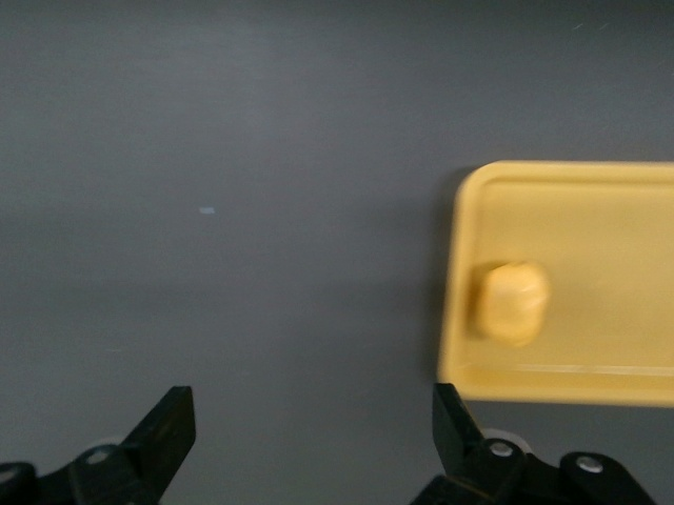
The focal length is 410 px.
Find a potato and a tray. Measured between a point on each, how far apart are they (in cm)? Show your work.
Potato: at (513, 303), depth ~ 40.1 cm
Tray: at (611, 221), depth ~ 41.9 cm
Difference in the image plane ~ 13.8 cm
Depth difference = 41.9 - 40.1 = 1.8 cm
Straight-line distance = sqrt(difference in the image plane**2 + depth difference**2) = sqrt(13.8**2 + 1.8**2) = 13.9 cm
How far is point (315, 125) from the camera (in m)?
0.406
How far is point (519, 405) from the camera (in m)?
0.491
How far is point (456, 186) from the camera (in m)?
0.418
